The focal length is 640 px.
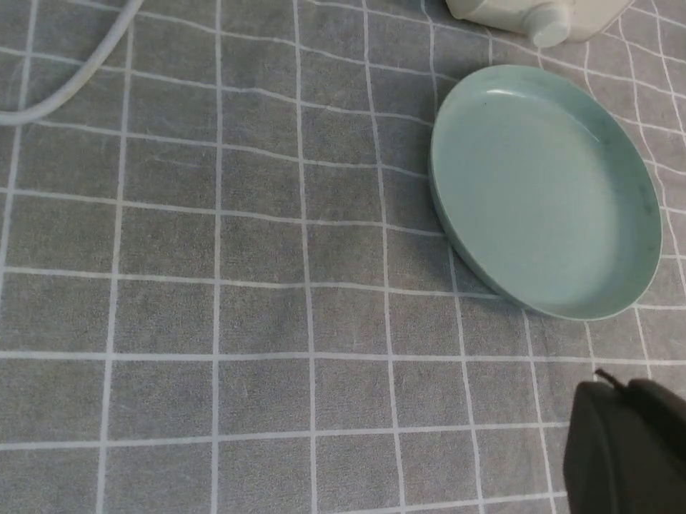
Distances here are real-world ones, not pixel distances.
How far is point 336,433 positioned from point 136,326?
0.112m

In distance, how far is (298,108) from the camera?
1.276 feet

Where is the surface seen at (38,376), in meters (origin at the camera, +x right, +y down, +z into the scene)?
(-0.129, 0.051, 0.279)

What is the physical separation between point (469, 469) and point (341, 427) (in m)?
0.077

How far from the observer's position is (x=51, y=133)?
0.316 m

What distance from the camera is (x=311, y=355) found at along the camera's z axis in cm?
33.8

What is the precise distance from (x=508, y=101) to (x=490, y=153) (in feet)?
0.163

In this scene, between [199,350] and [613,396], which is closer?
[613,396]

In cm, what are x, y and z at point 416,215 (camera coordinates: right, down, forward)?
(4.4, -2.5, 38.4)

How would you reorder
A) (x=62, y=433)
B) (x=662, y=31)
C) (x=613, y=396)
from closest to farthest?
(x=613, y=396) < (x=62, y=433) < (x=662, y=31)

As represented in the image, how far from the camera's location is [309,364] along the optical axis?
1.102ft

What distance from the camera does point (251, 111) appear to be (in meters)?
0.375

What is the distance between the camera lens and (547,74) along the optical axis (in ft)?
1.455

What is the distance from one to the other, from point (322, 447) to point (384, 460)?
0.115 feet

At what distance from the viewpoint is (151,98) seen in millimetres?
347

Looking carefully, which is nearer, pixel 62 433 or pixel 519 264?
pixel 62 433

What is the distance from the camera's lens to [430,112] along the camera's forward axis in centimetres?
41.3

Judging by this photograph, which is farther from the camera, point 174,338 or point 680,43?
point 680,43

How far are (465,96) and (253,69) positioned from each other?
0.136 metres

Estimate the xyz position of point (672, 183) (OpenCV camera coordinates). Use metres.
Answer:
(0.256, -0.057, 0.496)

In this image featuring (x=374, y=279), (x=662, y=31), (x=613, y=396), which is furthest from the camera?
(x=662, y=31)

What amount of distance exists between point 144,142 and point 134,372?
0.390ft

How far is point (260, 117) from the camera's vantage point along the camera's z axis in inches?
14.80
